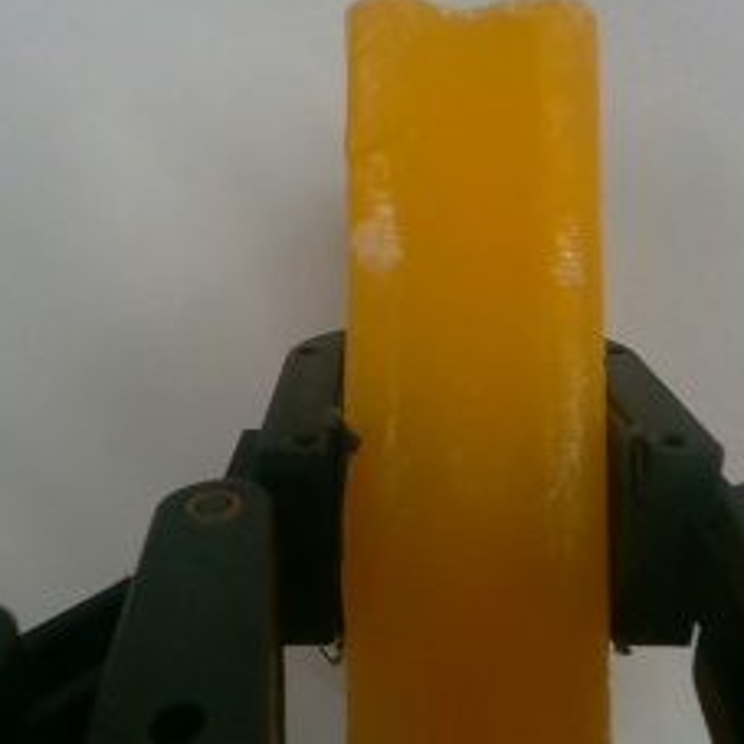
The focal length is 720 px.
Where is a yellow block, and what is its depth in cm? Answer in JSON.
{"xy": [476, 519], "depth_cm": 7.5}
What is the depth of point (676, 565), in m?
0.075
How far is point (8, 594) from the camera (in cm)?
14.5
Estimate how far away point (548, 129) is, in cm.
7.3
